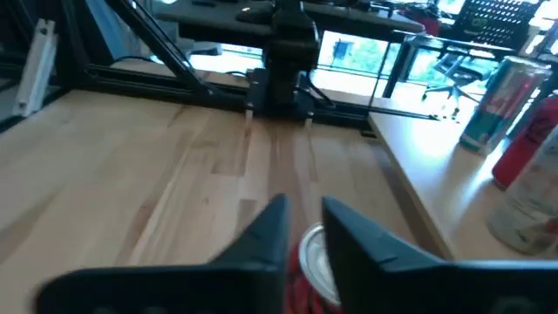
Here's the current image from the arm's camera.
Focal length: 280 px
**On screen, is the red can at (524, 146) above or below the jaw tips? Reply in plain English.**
The red can at (524, 146) appears above the jaw tips in the photo.

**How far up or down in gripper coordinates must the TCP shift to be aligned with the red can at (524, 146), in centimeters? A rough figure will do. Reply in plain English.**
The TCP, moving up or down in gripper coordinates to center on the red can at (524, 146), needs to go 5 cm down.

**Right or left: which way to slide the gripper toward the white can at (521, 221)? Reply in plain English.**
To center on the white can at (521, 221), the arm must translate right.

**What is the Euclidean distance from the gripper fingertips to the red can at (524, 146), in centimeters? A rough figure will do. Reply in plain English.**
The red can at (524, 146) is located 35 cm from the end effector's fingertips.

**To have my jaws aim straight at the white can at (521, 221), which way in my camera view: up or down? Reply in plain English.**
Pointing the TCP at the white can at (521, 221) means moving it in the image down.

